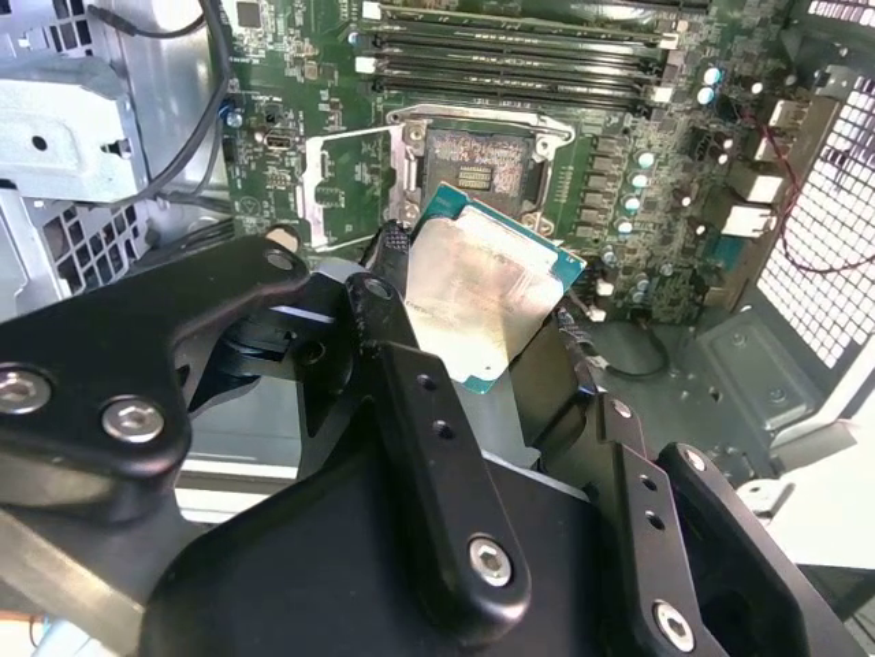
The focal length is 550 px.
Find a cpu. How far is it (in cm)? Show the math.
Pixel: (473, 315)
Endpoints: (409, 257), (537, 331)
Size in pixels = sqrt((537 - 409)^2 + (331 - 257)^2) = 148 px
True size ≈ 4.0 cm
Distance from the camera = focal length * true size / size in pixels = 550 * 4.0 / 148 = 14.9 cm
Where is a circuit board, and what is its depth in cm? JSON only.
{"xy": [656, 84], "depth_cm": 27.2}
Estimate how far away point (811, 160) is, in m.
0.266
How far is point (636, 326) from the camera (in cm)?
36.2
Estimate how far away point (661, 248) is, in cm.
33.4
